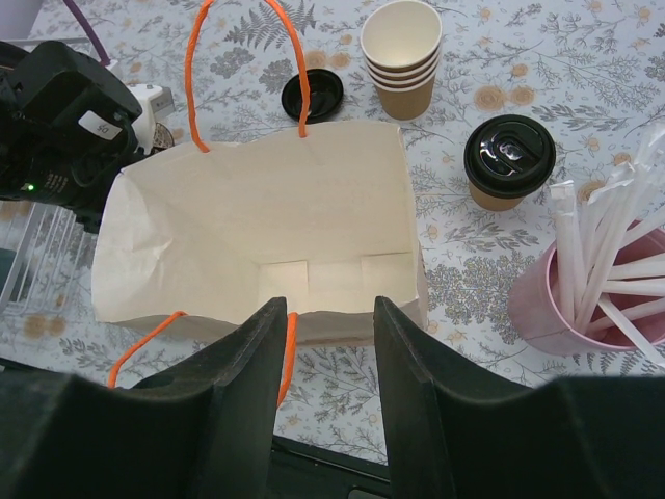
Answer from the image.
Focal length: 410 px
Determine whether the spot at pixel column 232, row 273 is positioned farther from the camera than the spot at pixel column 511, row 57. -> No.
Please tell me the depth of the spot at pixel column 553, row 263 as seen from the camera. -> About 35.4 cm.
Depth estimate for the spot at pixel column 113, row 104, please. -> About 29.3 cm.
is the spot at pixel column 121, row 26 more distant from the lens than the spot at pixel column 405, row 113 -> Yes.
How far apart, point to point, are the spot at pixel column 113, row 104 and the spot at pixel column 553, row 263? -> About 37.5 cm.
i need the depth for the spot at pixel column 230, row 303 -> About 45.6 cm.
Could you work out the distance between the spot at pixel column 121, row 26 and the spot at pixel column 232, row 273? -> About 57.8 cm.
